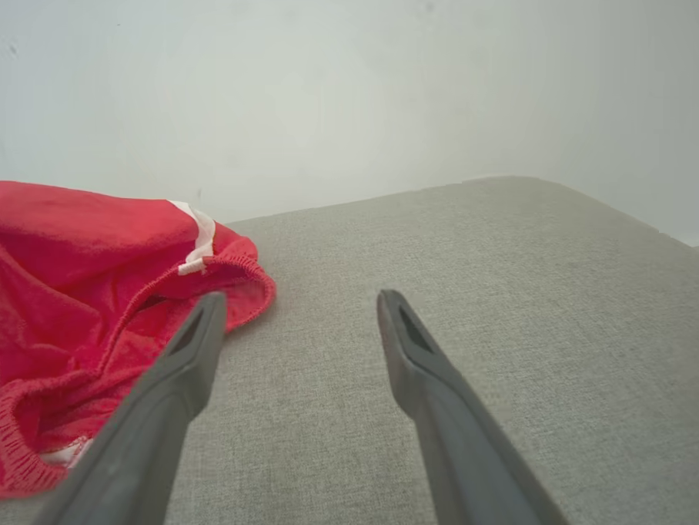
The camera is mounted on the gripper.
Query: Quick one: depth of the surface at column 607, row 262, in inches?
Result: 12.3 inches
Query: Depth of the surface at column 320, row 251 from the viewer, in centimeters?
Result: 35.9 centimeters
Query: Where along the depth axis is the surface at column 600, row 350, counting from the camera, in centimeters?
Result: 23.3 centimeters
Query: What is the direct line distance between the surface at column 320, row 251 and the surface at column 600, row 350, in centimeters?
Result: 22.7 centimeters
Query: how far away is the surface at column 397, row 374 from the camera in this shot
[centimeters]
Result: 9.0 centimeters
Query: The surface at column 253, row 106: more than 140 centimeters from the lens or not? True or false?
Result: false
